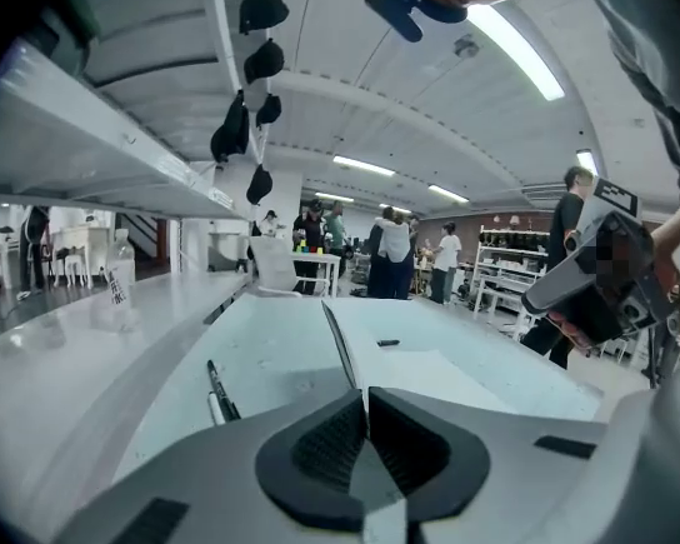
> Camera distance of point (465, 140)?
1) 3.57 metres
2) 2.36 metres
2) 2.36 metres
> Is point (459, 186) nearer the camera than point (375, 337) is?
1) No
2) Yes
1) No
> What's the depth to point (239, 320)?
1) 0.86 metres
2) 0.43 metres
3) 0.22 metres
2) 0.43 metres
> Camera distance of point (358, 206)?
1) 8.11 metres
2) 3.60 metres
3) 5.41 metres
3) 5.41 metres
